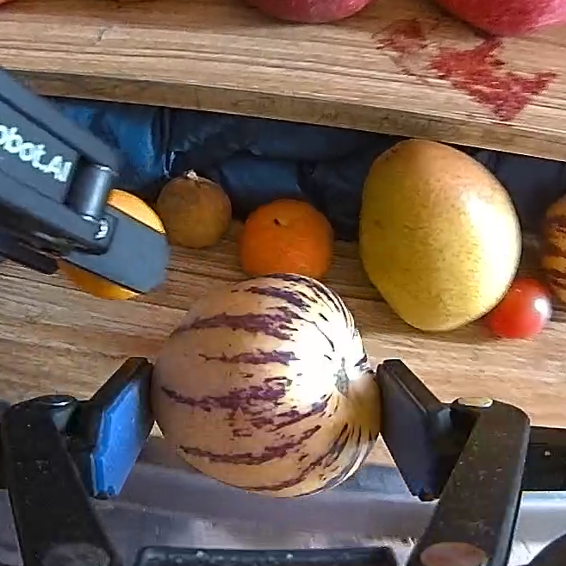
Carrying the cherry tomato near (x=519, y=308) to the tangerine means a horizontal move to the left in the frame.
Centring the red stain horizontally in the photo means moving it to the left.
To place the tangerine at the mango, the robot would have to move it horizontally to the right in the image.
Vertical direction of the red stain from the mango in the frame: up
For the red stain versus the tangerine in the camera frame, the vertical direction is up.
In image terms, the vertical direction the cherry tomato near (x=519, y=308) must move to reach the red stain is up.
